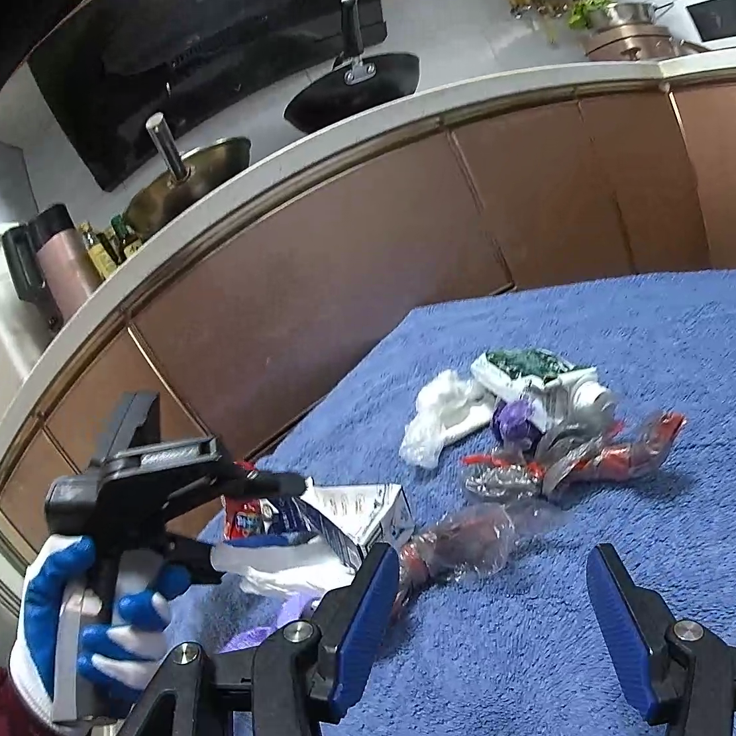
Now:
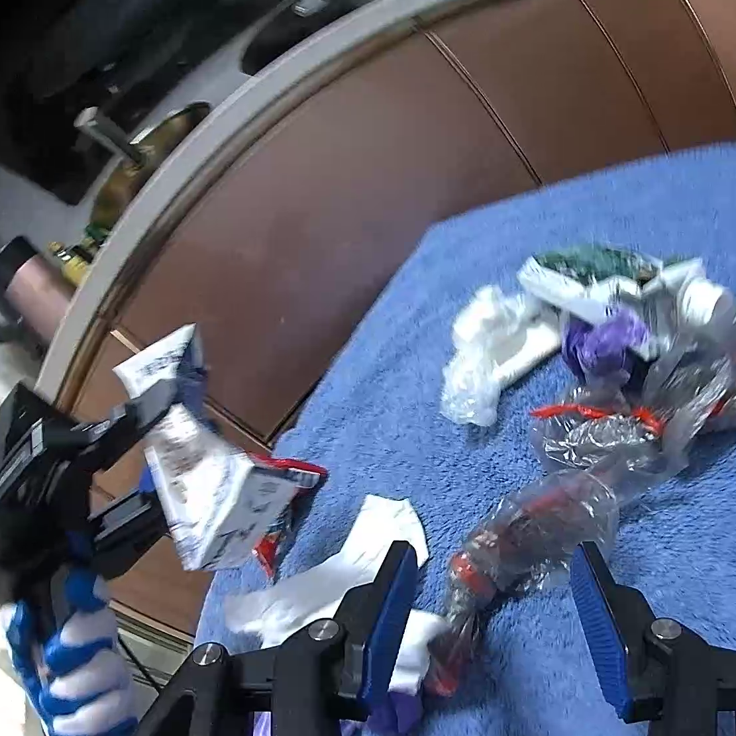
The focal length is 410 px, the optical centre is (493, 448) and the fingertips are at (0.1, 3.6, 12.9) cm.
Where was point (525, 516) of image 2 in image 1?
[458, 529]
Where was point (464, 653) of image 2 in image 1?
[394, 614]
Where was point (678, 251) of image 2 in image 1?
[593, 359]
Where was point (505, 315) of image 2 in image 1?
[456, 392]
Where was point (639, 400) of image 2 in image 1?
[533, 457]
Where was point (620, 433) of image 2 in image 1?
[516, 476]
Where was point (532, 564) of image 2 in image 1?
[455, 563]
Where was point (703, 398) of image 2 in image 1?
[570, 456]
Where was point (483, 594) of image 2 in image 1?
[418, 575]
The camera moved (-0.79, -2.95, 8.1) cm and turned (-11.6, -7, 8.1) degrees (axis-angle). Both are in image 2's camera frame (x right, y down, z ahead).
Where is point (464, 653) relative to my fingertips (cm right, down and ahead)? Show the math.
Match in image 1: (394, 614)
Lens distortion: large, but it has little effect on this depth
Without the rotation = (394, 614) rotated by (11.6, 7, -8.1) degrees = (467, 529)
Disparity in y = 529 - 653 = -124 px
Pixels from centre = 529 - 448 = 81 px
Depth = (focal length * move down - pixels from centre * move ahead) / disparity = (410 * (-2.95) - 81 * 8.1) / (-124) = (-1209.5 - 656.1) / (-124) = -1865.6 / (-124) = 15.0 cm
Right of the camera ≈ -1.2 cm
Down from the camera ≈ 8.2 cm
Offset = (right, down, depth) - fingertips = (-1.2, 8.2, 15.0) - (0.1, 3.6, 12.9) = (-1.3, 4.6, 2.1) cm
Between the fingers? no
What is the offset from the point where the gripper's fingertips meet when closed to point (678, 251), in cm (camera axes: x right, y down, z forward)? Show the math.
Match in image 1: (593, 359)
Lens distortion: too large to triangulate
Depth ≈ 21.5 cm
Right of the camera ≈ 11.6 cm
Down from the camera ≈ -12.3 cm
Offset = (right, down, depth) - fingertips = (11.6, -12.3, 21.5) - (0.1, 3.6, 12.9) = (11.5, -15.9, 8.6) cm
Between the fingers? no
